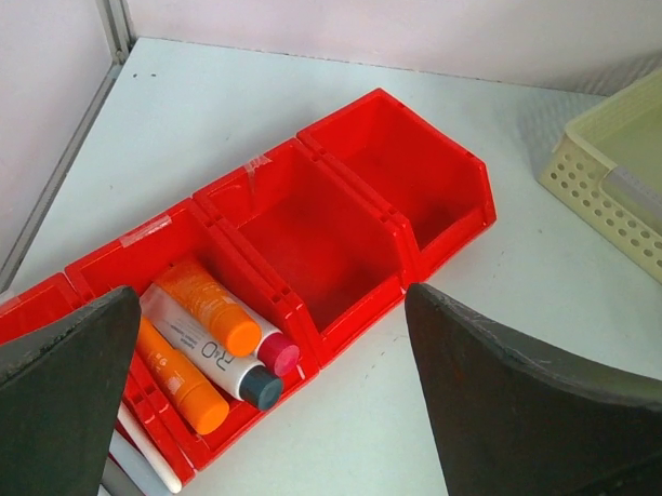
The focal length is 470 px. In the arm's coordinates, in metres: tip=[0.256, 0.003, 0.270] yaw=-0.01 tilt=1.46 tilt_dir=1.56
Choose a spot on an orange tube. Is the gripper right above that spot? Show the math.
Orange tube: at (190, 285)
Where the gripper would land: (267, 448)
Gap right in the image ~ -0.064 m
Gap up in the image ~ 0.113 m
Image right, in the arm's axes = (cos(yaw), sin(yaw)) = (cos(-0.01), sin(-0.01)) = (1.000, -0.010)
Image up, in the arm's axes = (-sin(yaw), cos(yaw)) = (0.010, 1.000)
Move = gap right * image right + gap up * image up = -0.064 * (1.000, -0.010) + 0.113 * (0.010, 1.000) = (-0.063, 0.114) m
Target = tip + move = (0.256, 0.003) + (-0.063, 0.114) = (0.193, 0.117) m
Distance to move = sqrt((-0.063)**2 + 0.114**2) = 0.130 m
Lined up (within 0.02 m)? 0.130 >= 0.02, so no
